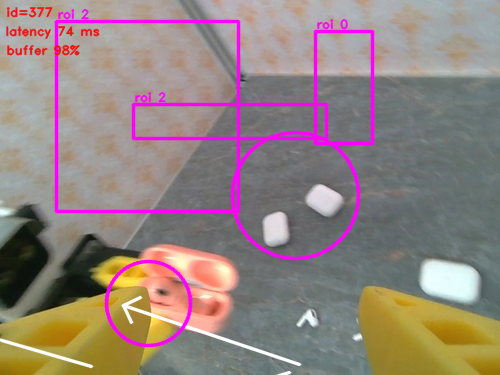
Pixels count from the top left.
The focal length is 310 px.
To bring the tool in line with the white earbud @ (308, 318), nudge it right.
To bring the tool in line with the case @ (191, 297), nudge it left.
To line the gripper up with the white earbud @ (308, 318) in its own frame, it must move 27.6 centimeters down.
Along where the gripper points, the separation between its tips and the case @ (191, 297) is 7.4 centimeters.
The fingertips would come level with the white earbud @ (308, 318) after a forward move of 22.8 centimeters.
